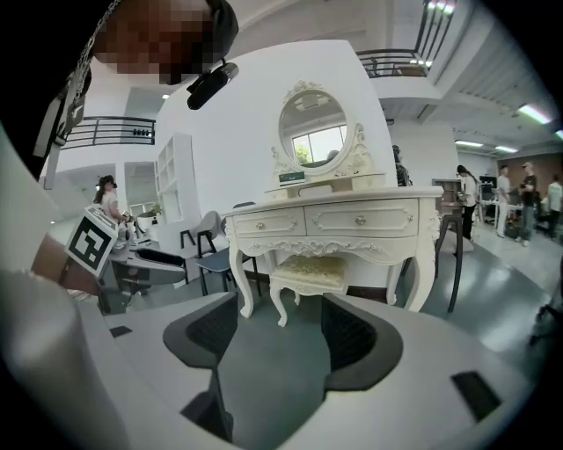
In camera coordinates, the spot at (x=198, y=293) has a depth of 1.01 m.
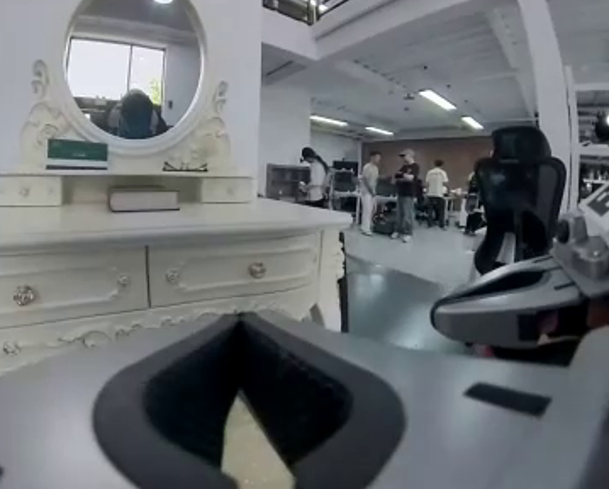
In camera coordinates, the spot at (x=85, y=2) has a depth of 0.31 m.
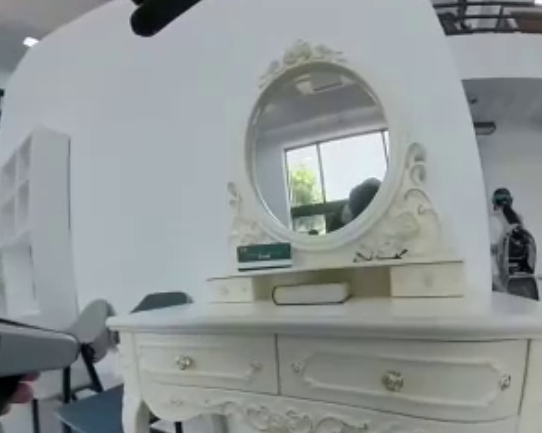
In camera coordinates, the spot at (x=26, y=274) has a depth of 1.38 m.
